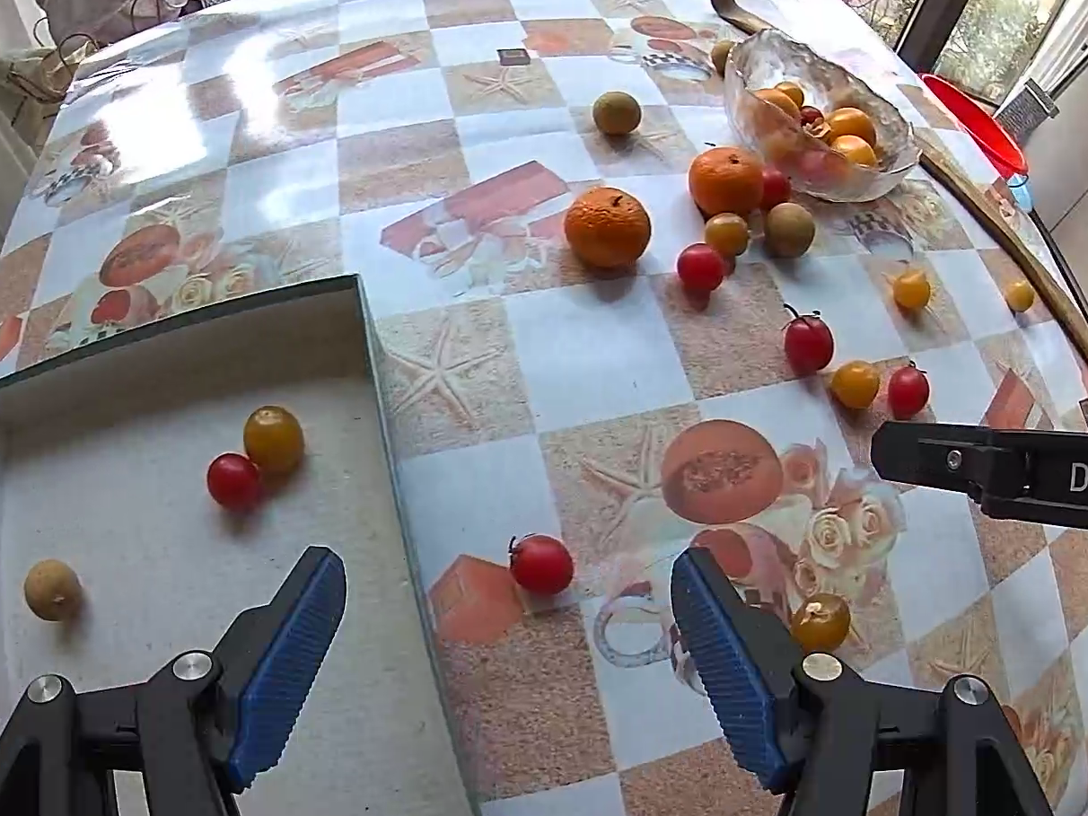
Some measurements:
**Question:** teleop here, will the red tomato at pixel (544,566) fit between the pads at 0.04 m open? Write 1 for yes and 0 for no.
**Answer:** 1

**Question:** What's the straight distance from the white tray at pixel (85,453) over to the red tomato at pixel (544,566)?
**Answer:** roughly 0.20 m

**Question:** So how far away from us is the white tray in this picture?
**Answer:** roughly 0.19 m

